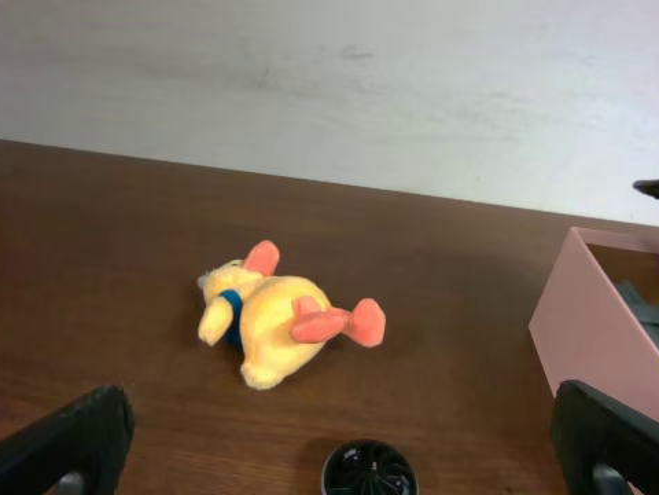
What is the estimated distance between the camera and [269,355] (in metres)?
0.299

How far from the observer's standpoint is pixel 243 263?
14.15 inches

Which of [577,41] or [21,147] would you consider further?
[21,147]

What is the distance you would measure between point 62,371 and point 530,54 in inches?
22.07

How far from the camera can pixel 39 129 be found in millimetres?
633

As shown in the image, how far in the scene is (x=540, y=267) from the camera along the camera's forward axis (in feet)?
1.574

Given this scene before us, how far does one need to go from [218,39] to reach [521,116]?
385mm

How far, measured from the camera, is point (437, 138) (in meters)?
0.577

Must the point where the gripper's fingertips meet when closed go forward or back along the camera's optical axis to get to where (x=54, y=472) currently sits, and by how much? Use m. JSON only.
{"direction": "back", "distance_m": 0.023}

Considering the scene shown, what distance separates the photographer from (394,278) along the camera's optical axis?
1.444 feet

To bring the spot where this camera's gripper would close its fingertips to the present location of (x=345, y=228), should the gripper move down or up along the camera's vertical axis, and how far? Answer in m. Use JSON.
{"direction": "up", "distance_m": 0.055}

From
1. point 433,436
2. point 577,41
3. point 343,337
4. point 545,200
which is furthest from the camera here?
point 545,200

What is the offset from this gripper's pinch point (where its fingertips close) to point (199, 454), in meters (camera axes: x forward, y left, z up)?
(0.168, 0.078, -0.088)

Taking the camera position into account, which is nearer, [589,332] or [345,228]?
[589,332]

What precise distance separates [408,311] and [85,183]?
0.426 meters

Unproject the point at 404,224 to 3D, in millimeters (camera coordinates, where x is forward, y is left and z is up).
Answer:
(538, -90, 27)

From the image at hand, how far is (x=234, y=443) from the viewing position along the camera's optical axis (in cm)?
27.2

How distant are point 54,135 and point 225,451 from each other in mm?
566

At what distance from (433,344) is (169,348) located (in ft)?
0.674

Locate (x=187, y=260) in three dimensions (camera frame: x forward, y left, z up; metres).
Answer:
(0.434, 0.137, -0.013)

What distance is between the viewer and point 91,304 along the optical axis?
36.8 cm

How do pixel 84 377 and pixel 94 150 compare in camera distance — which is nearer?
pixel 84 377

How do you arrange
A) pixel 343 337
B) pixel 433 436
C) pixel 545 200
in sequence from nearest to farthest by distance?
pixel 433 436, pixel 343 337, pixel 545 200

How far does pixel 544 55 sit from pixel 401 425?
0.455 meters

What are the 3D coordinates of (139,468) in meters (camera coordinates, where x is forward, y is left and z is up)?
(0.253, 0.108, -0.125)

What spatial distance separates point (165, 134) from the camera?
61.7 cm

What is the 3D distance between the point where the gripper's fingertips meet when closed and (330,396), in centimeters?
22.4
